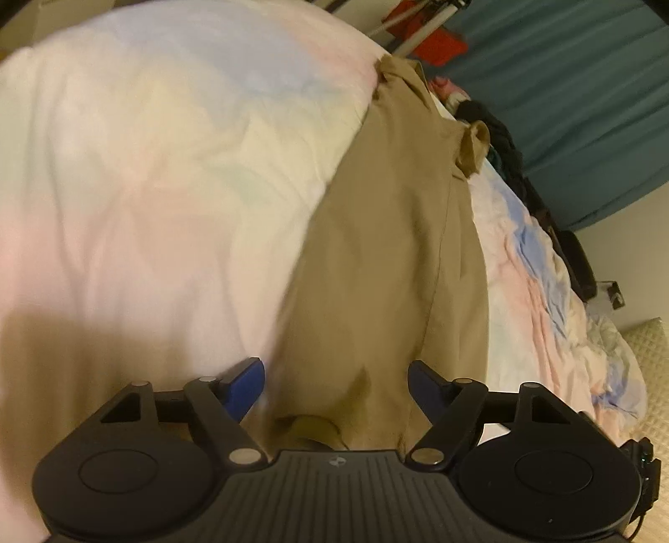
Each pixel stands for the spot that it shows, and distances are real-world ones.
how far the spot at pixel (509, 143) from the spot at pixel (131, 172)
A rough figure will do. 157 centimeters
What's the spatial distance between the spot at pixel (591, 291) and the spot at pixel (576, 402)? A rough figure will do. 141 centimeters
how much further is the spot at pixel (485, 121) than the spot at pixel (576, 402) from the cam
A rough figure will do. 61 centimeters
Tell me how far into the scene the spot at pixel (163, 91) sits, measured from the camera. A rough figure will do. 18 centimeters
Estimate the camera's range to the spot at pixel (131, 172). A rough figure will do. 15 centimeters
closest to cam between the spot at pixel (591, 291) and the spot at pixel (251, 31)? The spot at pixel (251, 31)
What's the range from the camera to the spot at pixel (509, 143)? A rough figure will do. 122 centimeters
